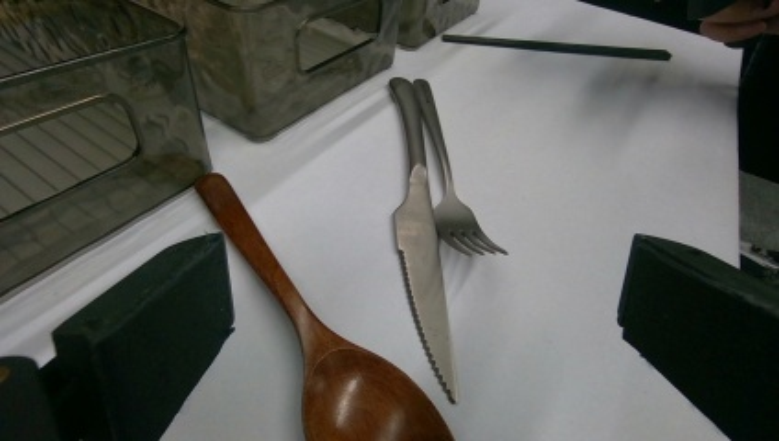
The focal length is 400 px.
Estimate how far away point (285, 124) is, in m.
0.247
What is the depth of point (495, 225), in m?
0.217
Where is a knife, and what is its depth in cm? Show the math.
Location: (414, 234)
Edge pixels: (398, 243), (438, 237)
Apparent span = √((438 - 398)² + (243 - 237)²) = 40 px
True span ≈ 2.0 cm
Depth = focal length × true span / apparent span = 400 × 2.0 / 40 = 20.0 cm
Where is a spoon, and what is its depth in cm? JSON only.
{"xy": [366, 405], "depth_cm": 13.0}
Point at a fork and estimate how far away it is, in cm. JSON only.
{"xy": [462, 234], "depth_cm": 20.4}
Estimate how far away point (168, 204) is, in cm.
19.8
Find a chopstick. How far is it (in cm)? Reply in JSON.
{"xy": [548, 46], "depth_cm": 39.1}
